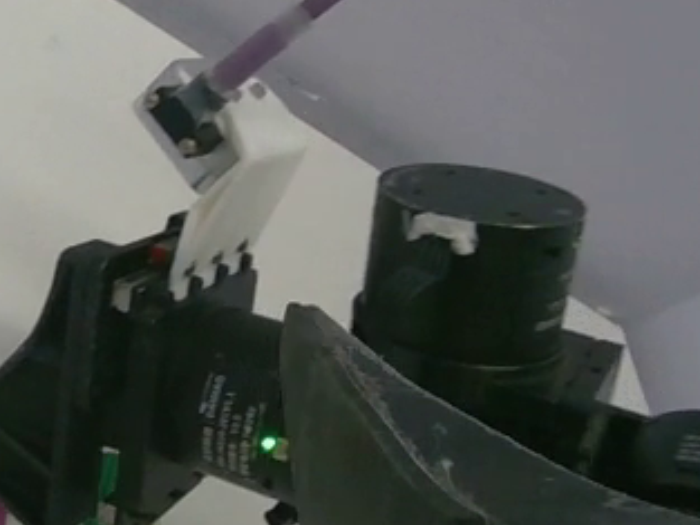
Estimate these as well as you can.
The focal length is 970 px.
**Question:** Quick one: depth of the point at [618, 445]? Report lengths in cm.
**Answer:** 28.9 cm.

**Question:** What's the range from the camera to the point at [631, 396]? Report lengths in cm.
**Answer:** 96.0 cm.

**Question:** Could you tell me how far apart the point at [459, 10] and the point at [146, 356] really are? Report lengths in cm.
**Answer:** 49.7 cm.

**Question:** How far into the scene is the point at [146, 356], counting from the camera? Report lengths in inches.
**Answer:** 11.7 in.

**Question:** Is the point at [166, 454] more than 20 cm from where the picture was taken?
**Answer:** Yes.

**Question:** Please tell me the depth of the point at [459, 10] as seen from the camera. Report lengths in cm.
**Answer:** 72.5 cm.

